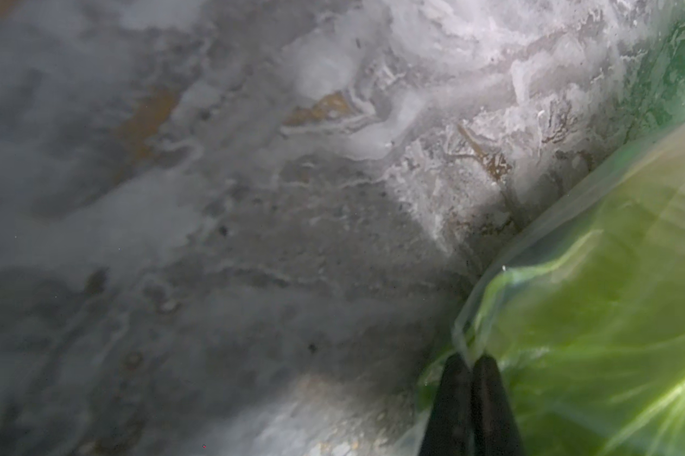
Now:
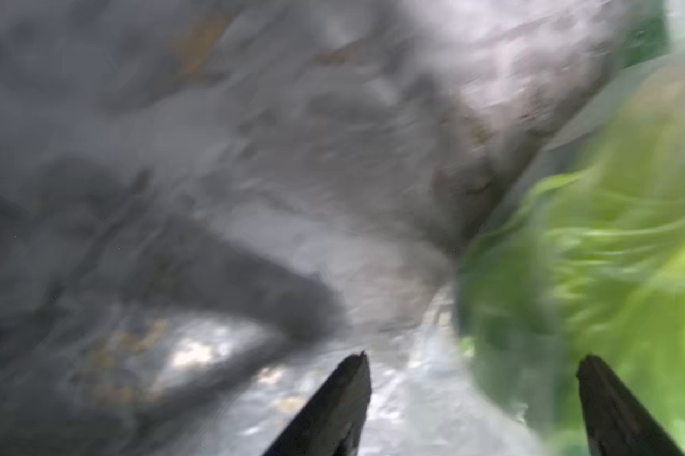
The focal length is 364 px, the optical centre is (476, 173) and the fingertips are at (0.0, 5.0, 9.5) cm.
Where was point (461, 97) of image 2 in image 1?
[470, 131]
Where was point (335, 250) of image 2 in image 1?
[334, 317]
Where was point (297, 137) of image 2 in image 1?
[276, 206]
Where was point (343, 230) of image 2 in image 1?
[342, 295]
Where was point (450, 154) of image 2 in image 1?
[462, 195]
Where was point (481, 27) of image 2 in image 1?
[489, 50]
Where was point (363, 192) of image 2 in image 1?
[362, 251]
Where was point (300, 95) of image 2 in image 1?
[275, 161]
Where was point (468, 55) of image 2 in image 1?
[475, 83]
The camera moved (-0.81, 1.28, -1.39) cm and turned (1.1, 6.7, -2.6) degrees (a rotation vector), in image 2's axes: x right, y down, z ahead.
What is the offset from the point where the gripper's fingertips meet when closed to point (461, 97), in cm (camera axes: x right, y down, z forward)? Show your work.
In image 1: (470, 131)
Lens distortion: small, but non-square pixels can throw off triangulation
Estimated depth: about 11.3 cm
Right of the camera: about -0.5 cm
Down from the camera: about -2.2 cm
Offset = (right, down, depth) - fingertips = (-0.5, -2.2, 11.3) - (0.0, 5.0, 9.5) = (-0.5, -7.2, 1.8) cm
Between the fingers? no
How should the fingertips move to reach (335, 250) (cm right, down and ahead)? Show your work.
In image 1: (334, 317)
Lens distortion: small
Corrected for the turn = (334, 317) rotated by (-1.1, -6.7, 2.6) degrees = (274, 326)
Disparity in y = 326 - 250 = 76 px
Pixels from centre = 326 - 173 = 153 px
Depth = (focal length * move down - pixels from centre * move ahead) / disparity = (364 * 1.28 - 153 * (-1.39)) / 76 = (465.92 - (-212.67)) / 76 = 678.59 / 76 = 8.9 cm
Right of the camera = (x - centre x) * depth / focal length = (335 - 476) * 8.9 / 364 = -3.4 cm
Down from the camera = (y - centre y) * depth / focal length = (250 - 173) * 8.9 / 364 = 1.9 cm
Offset = (right, down, depth) - fingertips = (-3.4, 1.9, 8.9) - (0.0, 5.0, 9.5) = (-3.4, -3.1, -0.6) cm
Between the fingers? no
